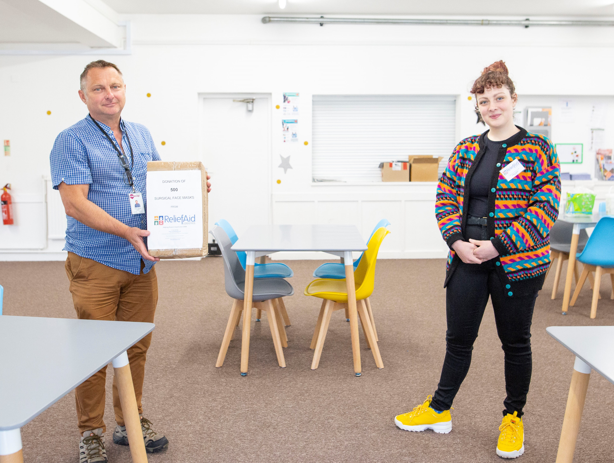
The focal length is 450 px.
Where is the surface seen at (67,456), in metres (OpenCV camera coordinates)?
(-0.97, 0.92, 1.83)

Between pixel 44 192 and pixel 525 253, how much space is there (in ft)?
19.8

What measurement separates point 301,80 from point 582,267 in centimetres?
422

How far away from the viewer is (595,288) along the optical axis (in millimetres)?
3471

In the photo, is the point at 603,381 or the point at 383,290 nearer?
the point at 603,381

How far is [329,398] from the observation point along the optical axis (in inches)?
90.0

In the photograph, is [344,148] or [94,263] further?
[344,148]

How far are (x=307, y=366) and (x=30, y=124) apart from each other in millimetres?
5276

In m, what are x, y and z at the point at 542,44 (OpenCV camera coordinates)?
(3.07, -2.44, 5.88)

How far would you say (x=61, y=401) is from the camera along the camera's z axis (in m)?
2.28

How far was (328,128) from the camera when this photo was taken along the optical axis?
620 cm

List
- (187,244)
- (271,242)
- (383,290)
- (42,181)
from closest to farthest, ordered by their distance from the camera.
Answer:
1. (187,244)
2. (271,242)
3. (383,290)
4. (42,181)

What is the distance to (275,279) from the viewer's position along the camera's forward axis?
2.96 m

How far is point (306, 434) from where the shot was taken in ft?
6.46

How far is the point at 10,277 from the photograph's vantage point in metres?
5.02

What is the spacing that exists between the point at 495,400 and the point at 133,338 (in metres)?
1.82

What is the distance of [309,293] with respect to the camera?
8.79 ft

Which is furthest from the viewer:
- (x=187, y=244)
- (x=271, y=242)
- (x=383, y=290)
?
(x=383, y=290)

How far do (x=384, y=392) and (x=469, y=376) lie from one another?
54cm

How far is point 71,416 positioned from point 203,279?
2765mm

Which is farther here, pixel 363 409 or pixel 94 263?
pixel 363 409

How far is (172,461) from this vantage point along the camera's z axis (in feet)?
5.90

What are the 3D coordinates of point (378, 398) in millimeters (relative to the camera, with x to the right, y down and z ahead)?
(364, 847, 2277)
